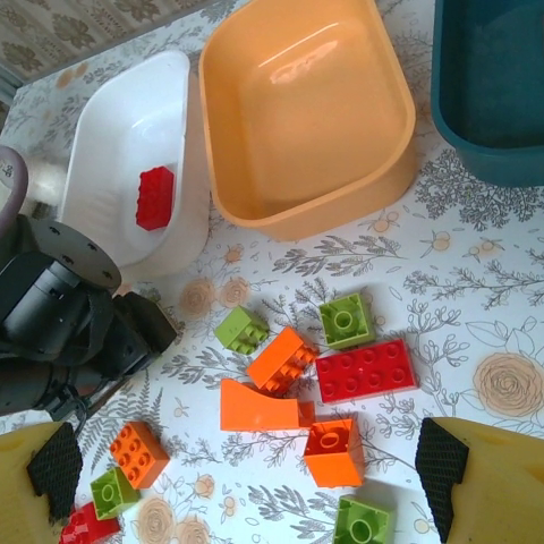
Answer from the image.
- how do i move the hand so it points straight at the orange lego seen at x=138, y=452, left/right and up/down
Answer in cm. Round it.
- 9 cm left; 23 cm down
- Which way should you move, and how far in each direction, so you point directly at the orange bin seen at x=309, y=107? Answer in cm. Round it.
- 6 cm right; 4 cm up
- I need to center on the teal bin seen at x=524, y=124. Shift left or right?
- right
- Forward distance along the tool axis, fingertips to the orange bin seen at x=309, y=107? Answer in cm. Round it.
- 38 cm
- How deep is the teal bin seen at x=524, y=124 relative to the fingertips, in the gripper's pointing direction? Answer in cm. Round it.
- 26 cm
- How far should the end effector advance along its axis to be level with the orange lego seen at x=138, y=452? Answer in cm. Round it.
- 20 cm
